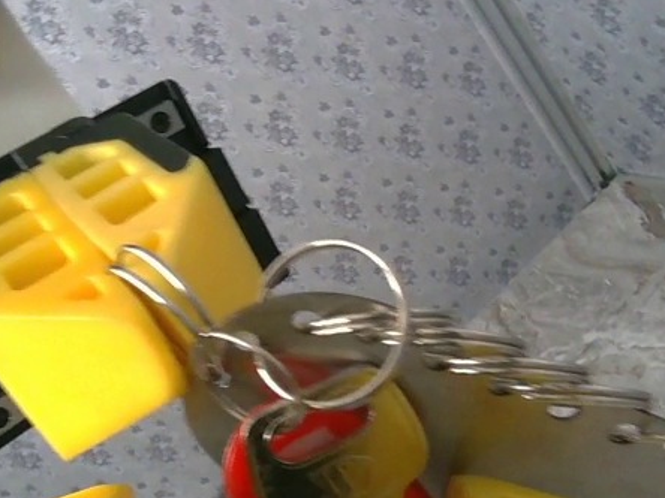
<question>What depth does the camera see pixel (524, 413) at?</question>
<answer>8.5 cm.</answer>
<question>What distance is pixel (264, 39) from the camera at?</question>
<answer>69.5 cm.</answer>
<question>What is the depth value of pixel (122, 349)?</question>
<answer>8.3 cm.</answer>
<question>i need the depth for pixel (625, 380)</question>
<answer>59.2 cm.</answer>
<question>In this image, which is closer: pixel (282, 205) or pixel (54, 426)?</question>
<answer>Pixel (54, 426).</answer>
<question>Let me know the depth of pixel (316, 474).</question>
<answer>8.4 cm.</answer>
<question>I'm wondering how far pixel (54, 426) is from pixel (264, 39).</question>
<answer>66.3 cm.</answer>
